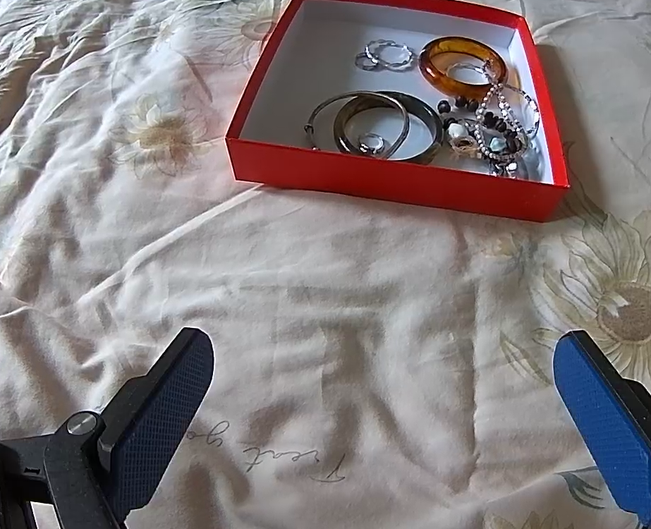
further back: the spot at (584,285) or the spot at (601,149): The spot at (601,149)
d_depth(the spot at (587,2), the spot at (295,350)): 185 mm
Distance (the spot at (555,293), the spot at (587,2)): 430 mm
sensor-to-spot at (49,126) distance: 322 mm
the spot at (555,293) z distance from camera: 222 mm
the spot at (118,96) camera depth: 338 mm
Euclidean the spot at (49,126)–the spot at (295,350): 306 mm
